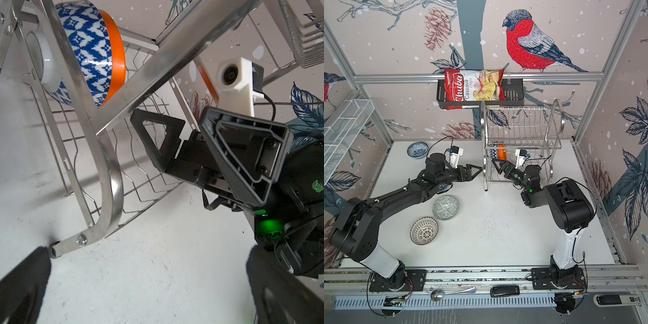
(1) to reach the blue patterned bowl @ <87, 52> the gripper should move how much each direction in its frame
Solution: left: 0.06m / up: 0.07m / forward: 0.16m
